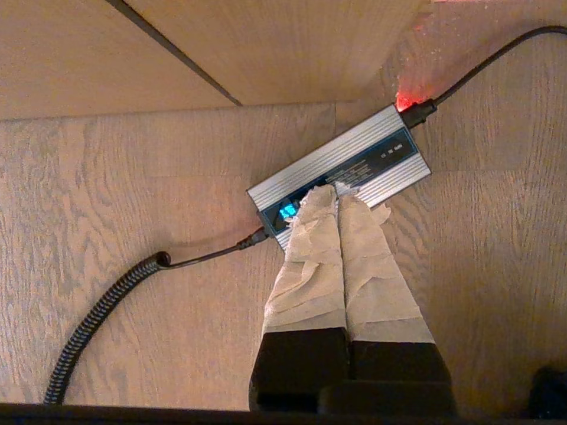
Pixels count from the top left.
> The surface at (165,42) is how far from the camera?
256mm
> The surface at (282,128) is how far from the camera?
539mm
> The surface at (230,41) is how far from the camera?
257mm
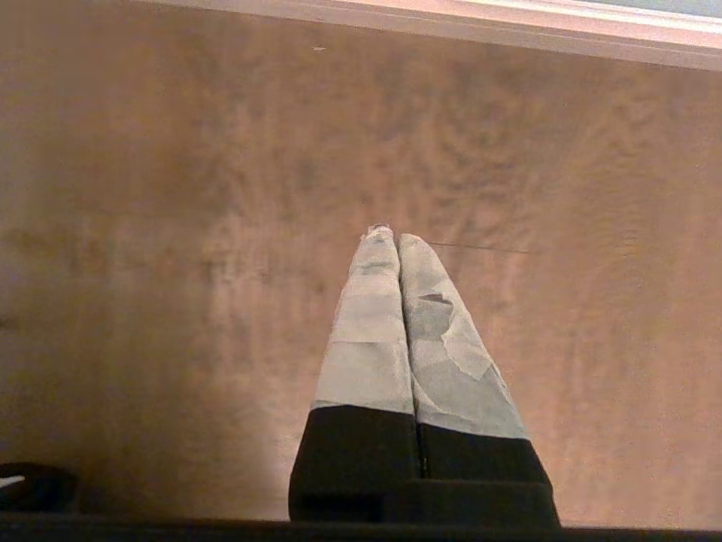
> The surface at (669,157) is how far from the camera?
553mm
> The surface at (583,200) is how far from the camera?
555mm
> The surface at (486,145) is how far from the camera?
539mm
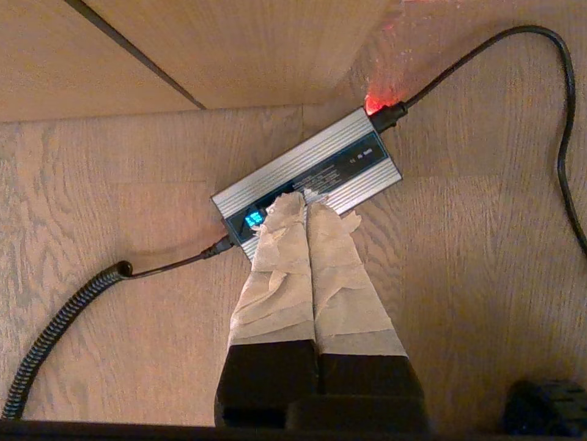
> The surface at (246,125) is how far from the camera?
533mm
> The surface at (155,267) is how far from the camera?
551mm
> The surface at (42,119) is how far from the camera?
500mm
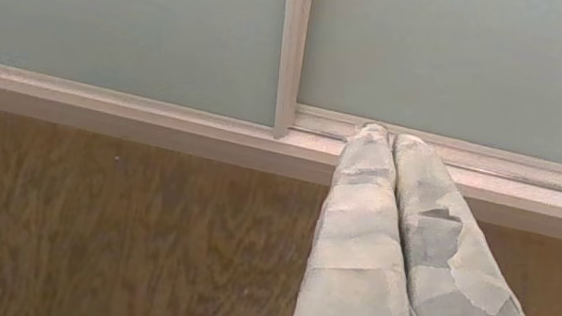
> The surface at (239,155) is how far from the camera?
768mm
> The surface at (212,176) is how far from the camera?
776mm
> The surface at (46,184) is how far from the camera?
759mm
